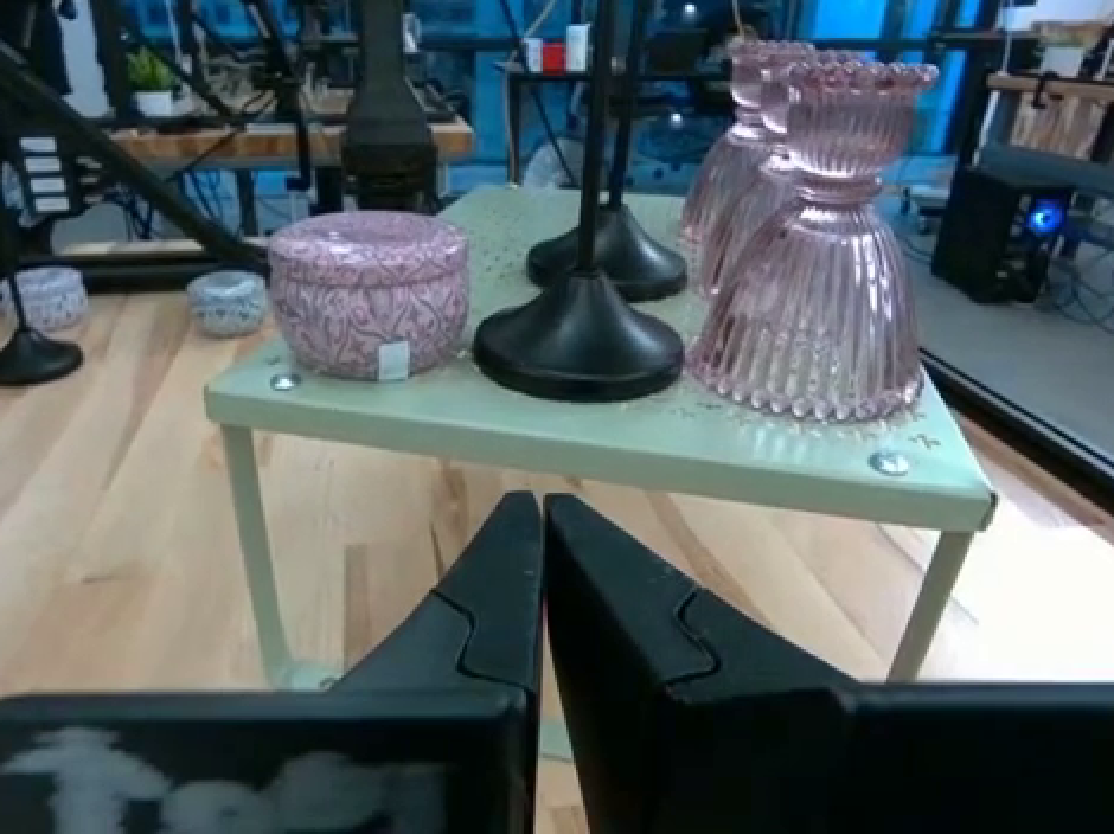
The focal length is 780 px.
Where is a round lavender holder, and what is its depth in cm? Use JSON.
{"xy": [368, 266], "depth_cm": 21.7}
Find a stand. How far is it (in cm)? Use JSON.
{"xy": [572, 347], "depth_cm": 22.9}
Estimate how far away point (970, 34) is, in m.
3.763
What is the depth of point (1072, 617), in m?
0.341
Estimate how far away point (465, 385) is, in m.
0.235
